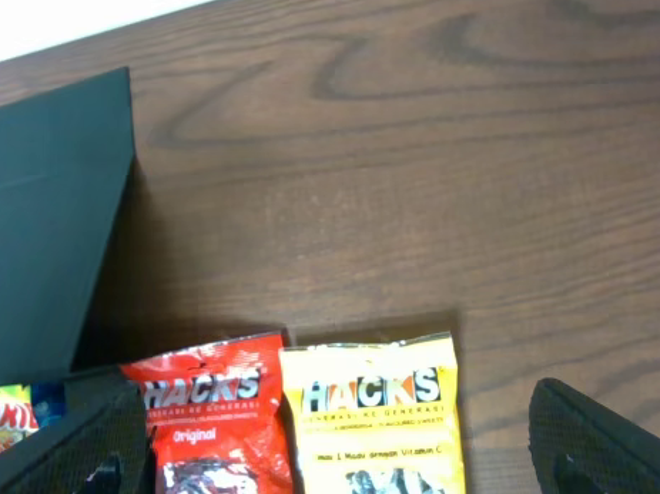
[request] How long would a straight line from the spot at <479, 379> to the spot at <434, 481> be? (Unit: m) Round it.
[reply] ~0.07 meters
[request] How far is the spot at <170, 97> to the spot at <653, 174>? (Unit: m) Round it.
[reply] Looks like 0.35 meters.
[request] what is distance of the spot at <432, 285> to the camera
(Unit: m) Round it.
[reply] Roughly 0.31 meters.
[request] The spot at <394, 379> is how far from the camera? (Unit: m) Round it.
[reply] Roughly 0.29 meters.
[request] How far away from the viewer does the spot at <479, 379> sit? (Unit: m) Round it.
[reply] It's roughly 0.29 meters from the lens.
[request] How much distance separates the camera from the spot at <653, 174>? (Unit: m) Round it.
[reply] The spot at <653, 174> sits about 0.28 meters away.
